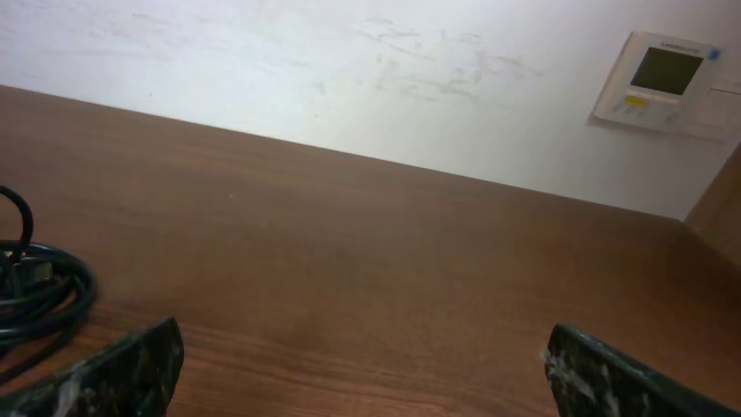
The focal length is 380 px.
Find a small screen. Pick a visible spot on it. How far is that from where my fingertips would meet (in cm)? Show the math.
Where the fingertips would meet: pixel (366, 345), depth ≈ 9.5 cm
Small screen: pixel (660, 79), depth ≈ 54.8 cm
Forward = object depth − fingertip depth = 54.8 − 9.5 = 45.3 cm
Right of the fingertips ≈ 43.3 cm
Down from the fingertips ≈ -22.3 cm
Distance = √(forward² + right² + down²) = √(45.3² + 43.3² + (-22.3)²) = 66.5 cm
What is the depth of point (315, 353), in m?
0.288
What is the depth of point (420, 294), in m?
0.369
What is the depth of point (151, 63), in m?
0.575
